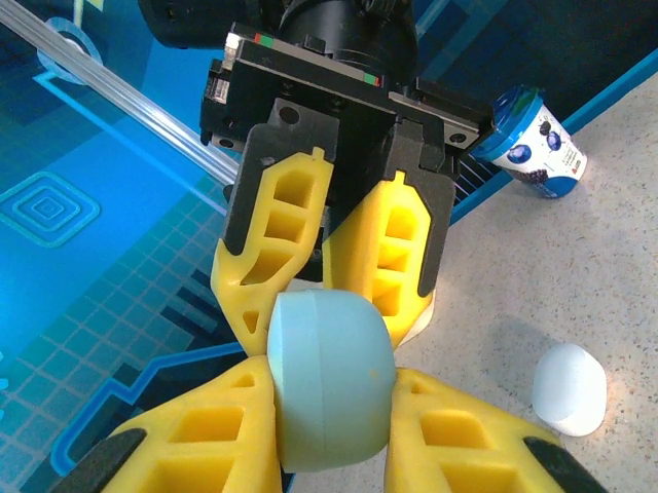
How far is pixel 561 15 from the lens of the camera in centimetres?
49.3

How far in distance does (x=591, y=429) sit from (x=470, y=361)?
0.153 metres

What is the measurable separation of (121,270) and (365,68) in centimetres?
61.8

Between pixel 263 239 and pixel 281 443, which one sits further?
pixel 263 239

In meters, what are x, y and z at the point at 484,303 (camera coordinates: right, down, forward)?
(0.172, 0.064, 0.442)

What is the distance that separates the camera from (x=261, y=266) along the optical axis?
11.3 centimetres

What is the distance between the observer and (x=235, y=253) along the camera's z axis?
108mm

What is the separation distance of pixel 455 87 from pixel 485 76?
4.3 centimetres

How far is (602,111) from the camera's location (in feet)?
1.662

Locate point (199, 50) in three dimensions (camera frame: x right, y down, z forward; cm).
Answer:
(-22.4, -33.9, 68.9)

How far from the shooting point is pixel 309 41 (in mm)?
124

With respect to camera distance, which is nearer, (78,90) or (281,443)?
(281,443)

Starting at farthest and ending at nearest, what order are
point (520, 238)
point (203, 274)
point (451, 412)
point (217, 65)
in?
1. point (203, 274)
2. point (520, 238)
3. point (217, 65)
4. point (451, 412)

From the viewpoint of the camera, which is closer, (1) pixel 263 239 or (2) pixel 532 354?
(1) pixel 263 239

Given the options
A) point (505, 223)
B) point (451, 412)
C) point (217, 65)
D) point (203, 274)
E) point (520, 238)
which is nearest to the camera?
point (451, 412)

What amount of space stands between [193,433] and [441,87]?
0.127 m

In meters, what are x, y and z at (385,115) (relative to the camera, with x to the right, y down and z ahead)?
(0.017, -0.040, 0.124)

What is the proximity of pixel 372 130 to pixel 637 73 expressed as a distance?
1.772 ft

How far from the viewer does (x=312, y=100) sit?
4.78 inches

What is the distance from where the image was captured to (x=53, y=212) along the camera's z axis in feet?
2.061

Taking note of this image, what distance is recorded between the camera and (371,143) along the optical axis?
137mm

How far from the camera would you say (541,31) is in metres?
0.510

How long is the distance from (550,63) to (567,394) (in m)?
0.460
